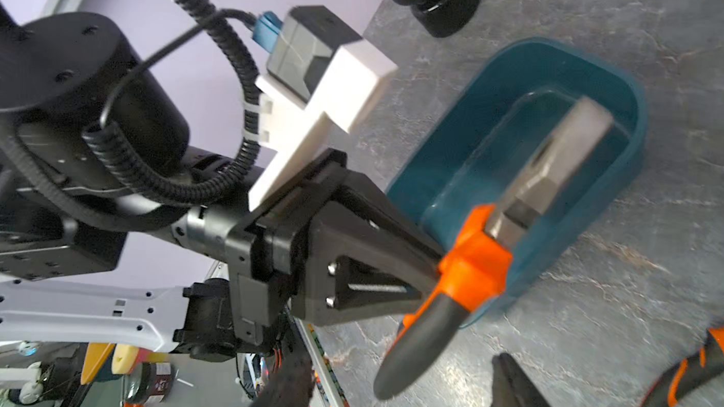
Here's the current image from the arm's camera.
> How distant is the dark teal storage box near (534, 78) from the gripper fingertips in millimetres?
332 millimetres
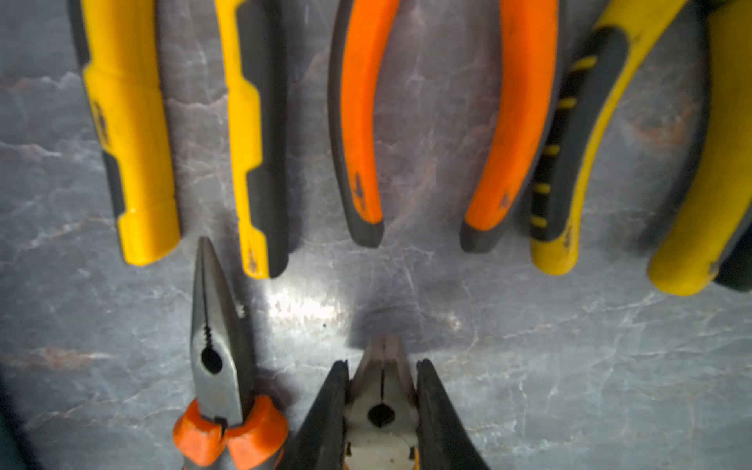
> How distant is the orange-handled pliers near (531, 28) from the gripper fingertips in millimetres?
105 millimetres
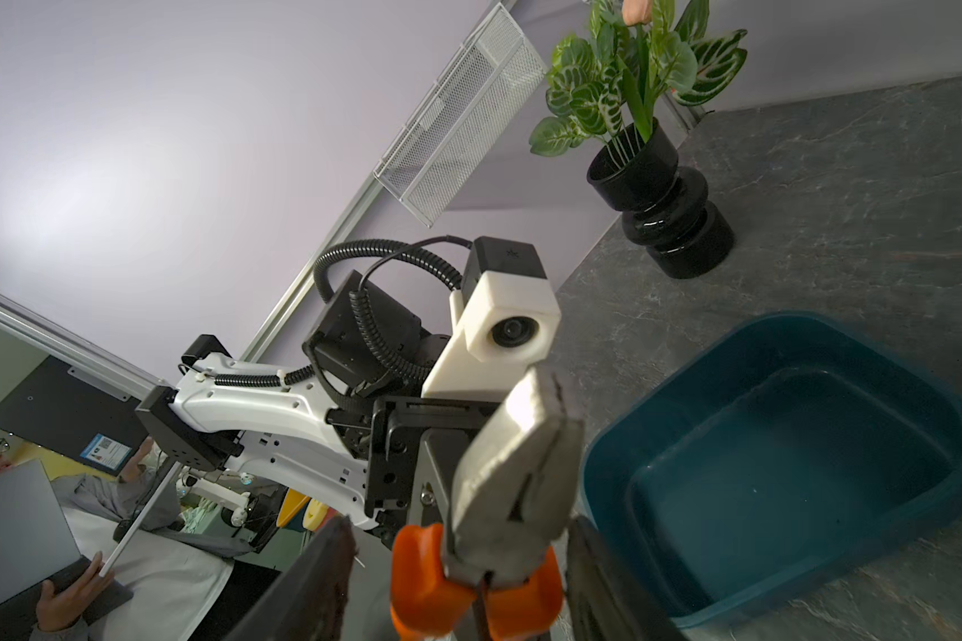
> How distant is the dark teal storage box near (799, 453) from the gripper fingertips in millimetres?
354 millimetres
